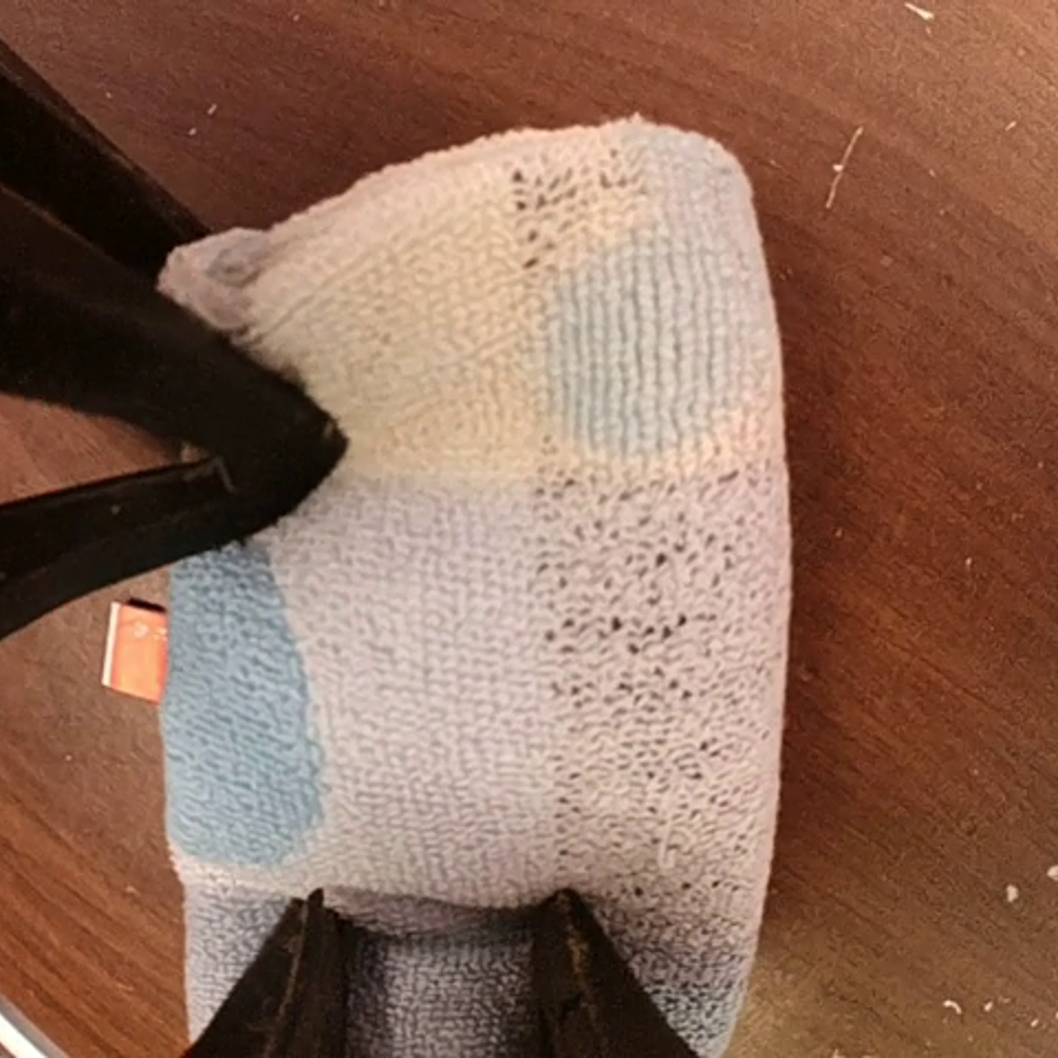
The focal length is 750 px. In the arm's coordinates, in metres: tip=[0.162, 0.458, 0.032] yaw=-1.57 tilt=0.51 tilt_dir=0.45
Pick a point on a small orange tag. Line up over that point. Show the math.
Small orange tag: pixel (137, 653)
Going straight down, the gripper lands at: (435, 924)
Error right in the image ≈ -0.057 m
Error up in the image ≈ 0.034 m
Image right, in the arm's axes = (cos(yaw), sin(yaw)) = (cos(-1.57), sin(-1.57)) = (0.001, -1.000)
Image up, in the arm's axes = (-sin(yaw), cos(yaw)) = (1.000, 0.001)
Move = error right × image right + error up × image up = -0.057 × (0.001, -1.000) + 0.034 × (1.000, 0.001) = (0.034, 0.057) m
Target = tip + move = (0.162, 0.458) + (0.034, 0.057) = (0.196, 0.515) m
Distance to move = √(0.034² + 0.057²) = 0.066 m
Already lined up (within 0.02 m)? 0.066 ≥ 0.02, so no
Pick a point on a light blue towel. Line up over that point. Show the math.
Light blue towel: pixel (589, 554)
Going straight down, the gripper lands at: (435, 924)
Error right in the image ≈ 0.021 m
Error up in the image ≈ 0.051 m
Image right, in the arm's axes = (cos(yaw), sin(yaw)) = (cos(-1.57), sin(-1.57)) = (0.001, -1.000)
Image up, in the arm's axes = (-sin(yaw), cos(yaw)) = (1.000, 0.001)
Move = error right × image right + error up × image up = 0.021 × (0.001, -1.000) + 0.051 × (1.000, 0.001) = (0.051, -0.021) m
Target = tip + move = (0.162, 0.458) + (0.051, -0.021) = (0.213, 0.437) m
Distance to move = √(0.051² + (-0.021)²) = 0.055 m
Already lined up (within 0.02 m)? 0.055 ≥ 0.02, so no
